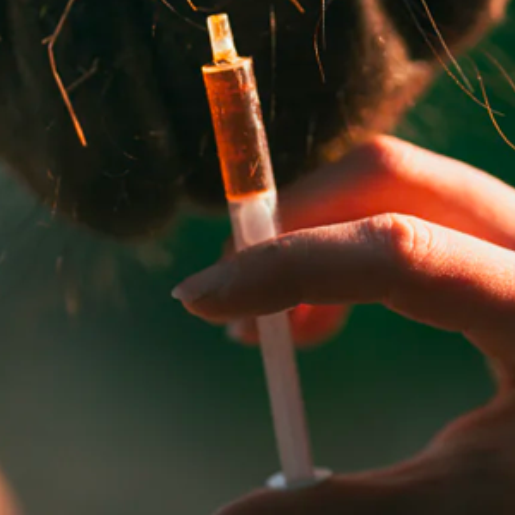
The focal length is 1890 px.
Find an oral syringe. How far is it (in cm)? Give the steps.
Position in the image: (256, 229)
Edges: (218, 12), (297, 486)
Size in the image = √((297 - 218)² + (486 - 12)²) = 481 px
Real size ≈ 10.4 cm
Distance = focal length × real size / size in the image = 1890 × 10.4 / 481 = 40.9 cm
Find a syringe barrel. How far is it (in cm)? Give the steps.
Position in the image: (239, 129)
Edges: (227, 60), (251, 196)
Size in the image = √((251 - 227)² + (196 - 60)²) = 138 px
Real size ≈ 2.9 cm
Distance = focal length × real size / size in the image = 1890 × 2.9 / 138 = 39.7 cm
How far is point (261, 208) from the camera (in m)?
0.413
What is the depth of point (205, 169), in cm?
43.0
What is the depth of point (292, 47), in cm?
41.9
